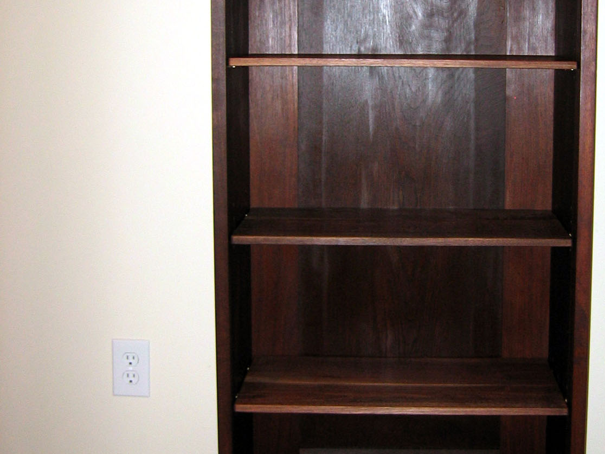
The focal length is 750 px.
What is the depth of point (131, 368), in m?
1.632
